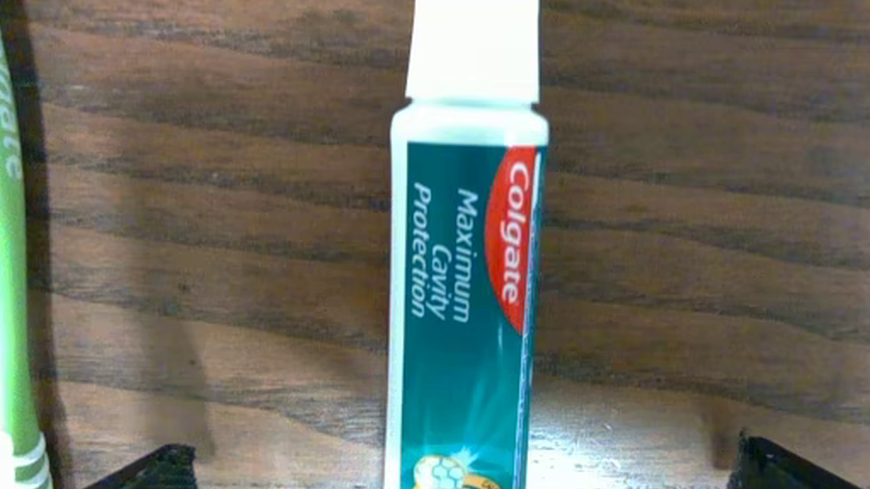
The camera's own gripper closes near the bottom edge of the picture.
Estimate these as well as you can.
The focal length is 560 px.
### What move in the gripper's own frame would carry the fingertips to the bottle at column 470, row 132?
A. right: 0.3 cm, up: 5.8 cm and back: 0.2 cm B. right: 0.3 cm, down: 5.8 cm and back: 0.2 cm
A.

